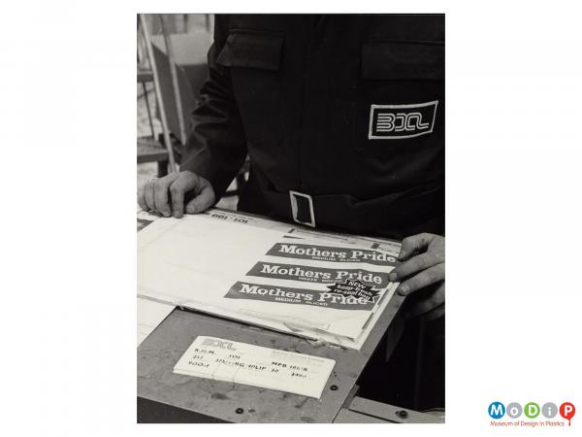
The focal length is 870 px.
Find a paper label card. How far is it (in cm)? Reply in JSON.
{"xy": [255, 365], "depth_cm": 100.2}
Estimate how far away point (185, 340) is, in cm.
104.2
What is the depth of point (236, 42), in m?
1.334
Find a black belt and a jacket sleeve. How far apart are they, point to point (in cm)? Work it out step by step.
Black belt: pixel (360, 211), depth ≈ 129.6 cm
Jacket sleeve: pixel (215, 124), depth ≈ 146.4 cm
Difference in the image plane ≈ 27.1 cm
Depth difference = 146.4 - 129.6 = 16.8 cm
Distance = √(difference in the image plane² + depth difference²) = √(27.1² + 16.8²) = 31.9 cm
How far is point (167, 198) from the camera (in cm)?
132.9
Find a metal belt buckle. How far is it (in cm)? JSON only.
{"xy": [297, 208], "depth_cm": 133.0}
